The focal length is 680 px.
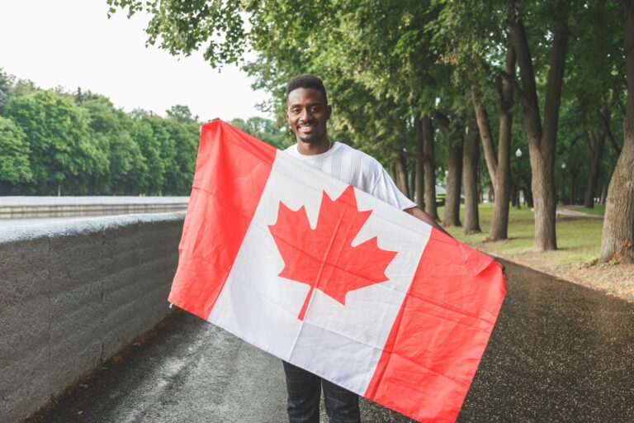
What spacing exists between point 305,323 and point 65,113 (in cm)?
7459

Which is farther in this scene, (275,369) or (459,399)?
(275,369)

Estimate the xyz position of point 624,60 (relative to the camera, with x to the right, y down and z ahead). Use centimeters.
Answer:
(921, -451, 2027)

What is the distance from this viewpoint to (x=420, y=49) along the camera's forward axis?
1741 centimetres

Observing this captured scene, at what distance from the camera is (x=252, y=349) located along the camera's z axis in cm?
677

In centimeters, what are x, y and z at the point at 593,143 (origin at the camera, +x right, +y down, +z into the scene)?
(1862, -458, 4550)

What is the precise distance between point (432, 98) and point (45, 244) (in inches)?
650

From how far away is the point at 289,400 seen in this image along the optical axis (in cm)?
344

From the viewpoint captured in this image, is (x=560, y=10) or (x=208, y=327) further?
(x=560, y=10)

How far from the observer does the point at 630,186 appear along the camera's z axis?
43.9ft

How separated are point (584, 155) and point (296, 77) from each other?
59699 millimetres

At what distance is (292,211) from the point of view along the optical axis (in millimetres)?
3518

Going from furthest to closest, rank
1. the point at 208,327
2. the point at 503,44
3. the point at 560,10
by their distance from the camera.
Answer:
the point at 503,44 → the point at 560,10 → the point at 208,327

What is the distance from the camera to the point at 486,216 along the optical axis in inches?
1735

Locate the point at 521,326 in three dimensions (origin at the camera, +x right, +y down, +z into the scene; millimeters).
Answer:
(2449, 1380, 8109)

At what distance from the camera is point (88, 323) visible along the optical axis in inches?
211

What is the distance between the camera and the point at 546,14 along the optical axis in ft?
57.8

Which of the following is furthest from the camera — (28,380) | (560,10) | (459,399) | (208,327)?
(560,10)

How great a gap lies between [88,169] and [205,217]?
2959 inches

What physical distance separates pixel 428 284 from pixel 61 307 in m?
2.78

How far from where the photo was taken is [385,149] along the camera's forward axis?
1444 inches

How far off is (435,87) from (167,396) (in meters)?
15.6
